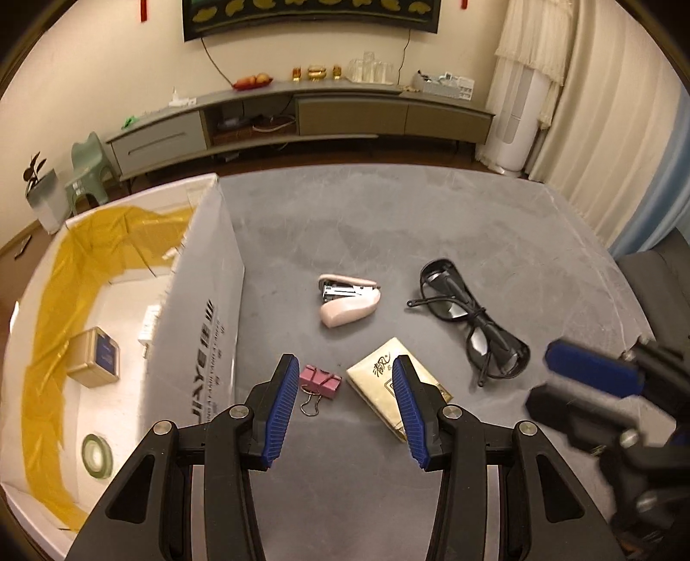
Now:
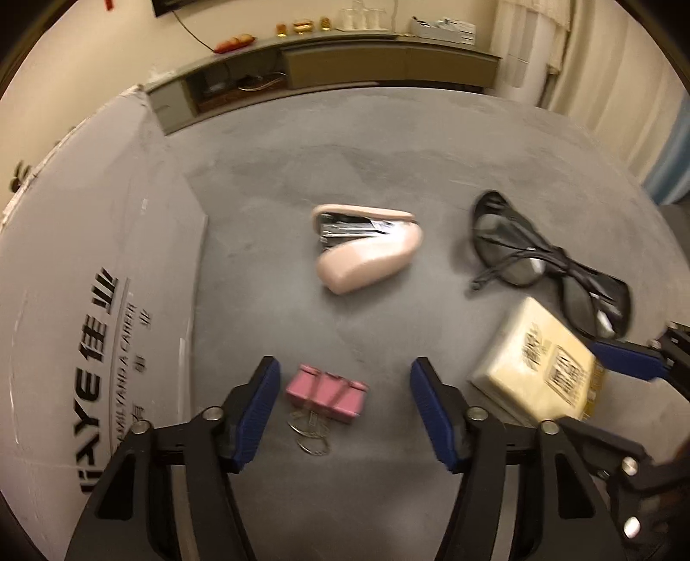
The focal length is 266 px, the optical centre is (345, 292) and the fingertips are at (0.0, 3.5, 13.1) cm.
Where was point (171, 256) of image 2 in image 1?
[231, 294]
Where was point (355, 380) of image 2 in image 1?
[335, 374]
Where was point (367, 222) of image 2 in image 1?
[350, 286]
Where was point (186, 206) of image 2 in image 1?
[237, 261]
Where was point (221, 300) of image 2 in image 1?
[256, 324]
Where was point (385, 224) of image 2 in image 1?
[360, 288]
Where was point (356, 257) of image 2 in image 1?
[342, 307]
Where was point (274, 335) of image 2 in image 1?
[289, 348]
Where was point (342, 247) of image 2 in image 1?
[334, 301]
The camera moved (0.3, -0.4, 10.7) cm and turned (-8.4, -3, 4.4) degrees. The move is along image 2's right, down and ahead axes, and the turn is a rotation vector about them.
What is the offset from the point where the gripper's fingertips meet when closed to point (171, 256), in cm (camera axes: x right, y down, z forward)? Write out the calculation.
Same point in image 1: (231, 294)
Lens distortion: too large to triangulate
Estimated depth ≈ 12.2 cm
Right of the camera ≈ -9.5 cm
Down from the camera ≈ -2.0 cm
Offset = (right, down, depth) − fingertips = (-9.5, -2.0, 12.2) − (0.0, 3.5, 13.1) = (-9.5, -5.5, -0.9) cm
Would closing now pinch that exact spot? no
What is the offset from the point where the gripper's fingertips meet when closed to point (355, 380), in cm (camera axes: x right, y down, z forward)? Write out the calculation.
Same point in image 1: (335, 374)
Lens distortion: small
Corrected for the turn = (335, 374) rotated by (8.4, 3, -4.4) degrees = (354, 333)
Parallax in y = 333 − 380 = -47 px
Pixels from centre = 333 − 292 = 41 px
Depth = (focal length × move down − pixels from centre × move ahead) / parallax = (266 × (-0.4) − 41 × 10.7) / (-47) = (-106.4 − 438.7) / (-47) = -545.1 / (-47) = 11.6 cm
Right of the camera ≈ 0.5 cm
Down from the camera ≈ 4.0 cm
Offset = (right, down, depth) − fingertips = (0.5, 4.0, 11.6) − (0.0, 3.5, 13.1) = (0.5, 0.5, -1.5) cm
Would closing now pinch that exact spot? yes
